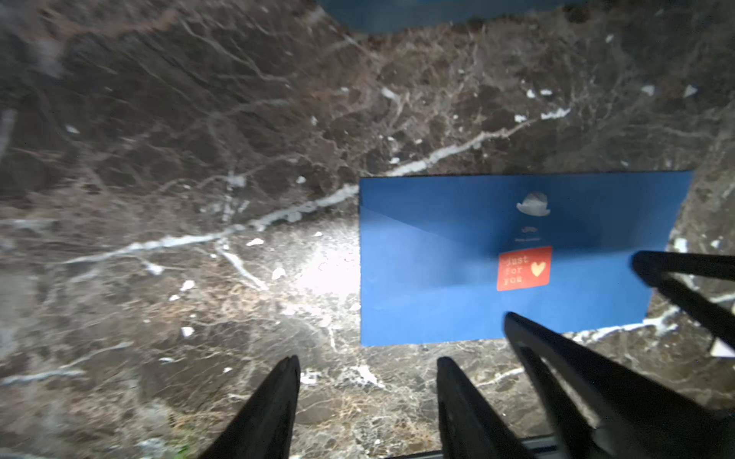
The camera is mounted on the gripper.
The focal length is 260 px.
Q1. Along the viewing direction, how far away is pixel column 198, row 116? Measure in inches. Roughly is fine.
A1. 5

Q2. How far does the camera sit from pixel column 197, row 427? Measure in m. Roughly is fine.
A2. 0.18

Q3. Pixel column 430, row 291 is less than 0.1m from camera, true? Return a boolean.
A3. false

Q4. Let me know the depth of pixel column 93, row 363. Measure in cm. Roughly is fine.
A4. 16

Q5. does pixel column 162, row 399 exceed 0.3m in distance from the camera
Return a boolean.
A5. false

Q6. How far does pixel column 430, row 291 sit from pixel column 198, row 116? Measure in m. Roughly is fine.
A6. 0.17

